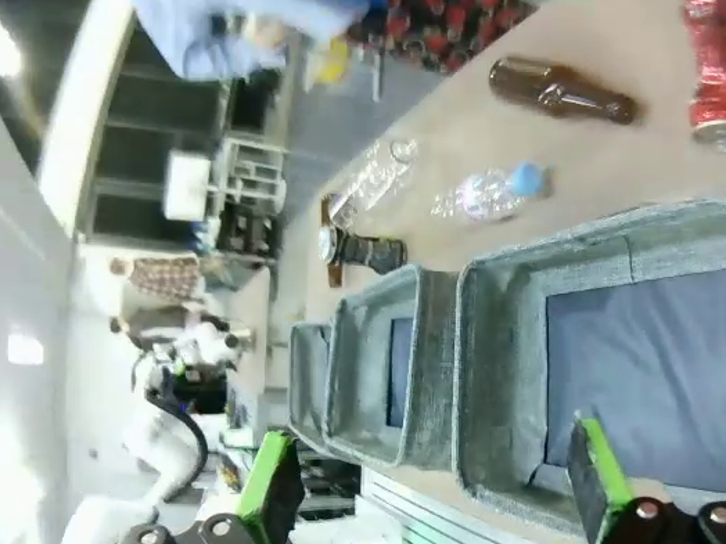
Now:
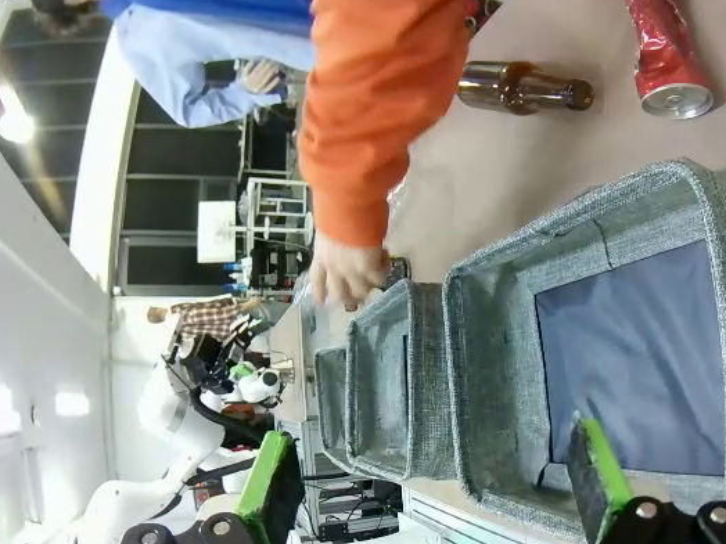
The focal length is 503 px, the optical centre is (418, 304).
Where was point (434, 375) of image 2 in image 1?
[434, 365]
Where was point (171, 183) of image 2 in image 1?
[148, 134]
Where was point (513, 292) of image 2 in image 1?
[523, 292]
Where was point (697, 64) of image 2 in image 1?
out of view
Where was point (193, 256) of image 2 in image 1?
[161, 211]
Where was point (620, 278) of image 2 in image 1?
[638, 293]
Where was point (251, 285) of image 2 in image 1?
[217, 247]
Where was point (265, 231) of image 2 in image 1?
[236, 194]
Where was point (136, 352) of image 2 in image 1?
[93, 302]
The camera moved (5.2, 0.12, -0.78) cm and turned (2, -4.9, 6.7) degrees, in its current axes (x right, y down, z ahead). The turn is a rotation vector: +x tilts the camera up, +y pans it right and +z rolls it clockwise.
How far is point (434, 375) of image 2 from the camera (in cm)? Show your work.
In image 1: (434, 365)
Lens distortion: small
Without the rotation = (434, 365) rotated by (-2, 4.9, -6.7) degrees = (486, 379)
Disparity in x = 486 - 434 = 52 px
Pixels from centre = 486 - 418 = 68 px
Depth = (focal length * move right - pixels from centre * move ahead) / disparity = (503 * 5.2 - 68 * (-0.78)) / 52 = (2615.6 - (-53.04)) / 52 = 2668.64 / 52 = 51.3 cm
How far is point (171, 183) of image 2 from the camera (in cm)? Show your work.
In image 1: (148, 134)
Lens distortion: too large to triangulate
Depth ~ 566.2 cm
